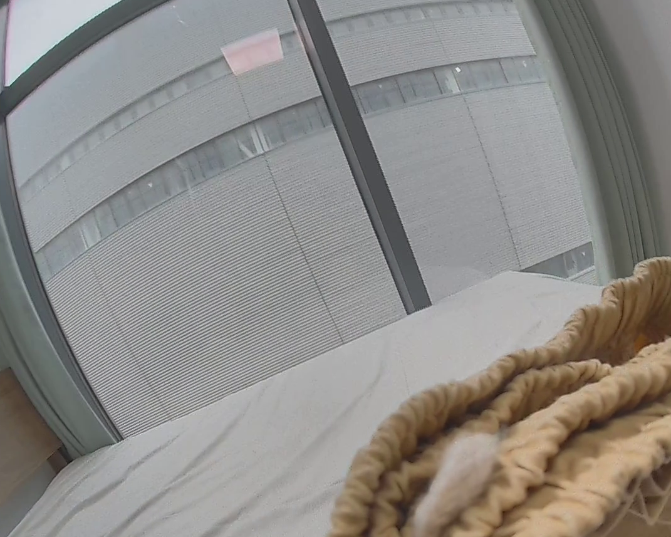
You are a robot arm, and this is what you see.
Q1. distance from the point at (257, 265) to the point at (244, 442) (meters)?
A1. 0.656 meters

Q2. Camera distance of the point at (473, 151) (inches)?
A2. 42.2 inches

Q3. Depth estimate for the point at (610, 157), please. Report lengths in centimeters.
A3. 91.6 centimeters

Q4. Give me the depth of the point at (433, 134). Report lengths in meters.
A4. 1.080 meters

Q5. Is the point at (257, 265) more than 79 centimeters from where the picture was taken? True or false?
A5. True

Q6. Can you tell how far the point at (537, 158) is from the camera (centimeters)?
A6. 105.0 centimeters

